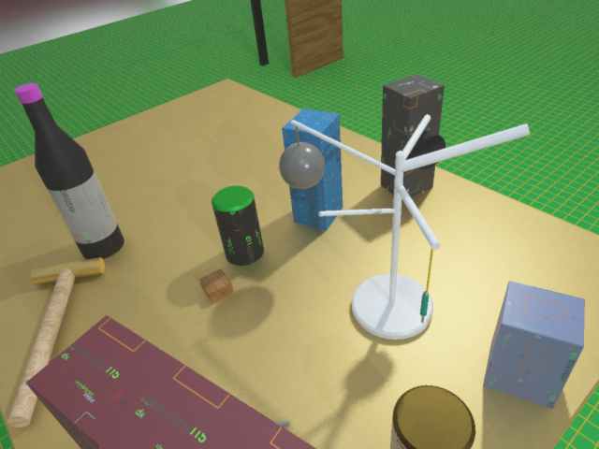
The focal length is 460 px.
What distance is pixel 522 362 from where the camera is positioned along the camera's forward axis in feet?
1.66

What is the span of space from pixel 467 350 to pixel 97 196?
1.998ft

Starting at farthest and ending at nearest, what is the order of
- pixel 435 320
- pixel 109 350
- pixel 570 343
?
pixel 435 320 > pixel 570 343 > pixel 109 350

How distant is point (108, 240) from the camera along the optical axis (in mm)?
795

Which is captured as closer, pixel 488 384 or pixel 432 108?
pixel 488 384

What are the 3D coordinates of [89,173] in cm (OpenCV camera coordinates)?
(-33.4, -8.1, 73.0)

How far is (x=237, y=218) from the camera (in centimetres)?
69.3

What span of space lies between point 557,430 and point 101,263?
2.277 feet

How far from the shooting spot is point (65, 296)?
28.24 inches

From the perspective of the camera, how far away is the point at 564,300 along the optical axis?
49.9cm

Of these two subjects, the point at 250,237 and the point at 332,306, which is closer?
the point at 332,306

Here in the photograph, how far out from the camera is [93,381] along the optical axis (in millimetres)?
282

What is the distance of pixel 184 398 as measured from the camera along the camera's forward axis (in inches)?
10.51

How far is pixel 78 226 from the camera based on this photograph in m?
0.76

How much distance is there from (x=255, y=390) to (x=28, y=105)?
0.50m

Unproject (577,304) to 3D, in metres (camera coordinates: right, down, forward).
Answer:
(0.299, 0.086, 0.493)

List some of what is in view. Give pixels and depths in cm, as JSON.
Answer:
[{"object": "box", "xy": [403, 122], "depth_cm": 76.2}, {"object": "can", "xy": [238, 224], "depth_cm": 70.1}, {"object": "ball", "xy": [301, 166], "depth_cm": 62.9}, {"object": "bottle", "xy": [70, 181], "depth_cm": 70.6}]

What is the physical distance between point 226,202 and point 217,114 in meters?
0.59
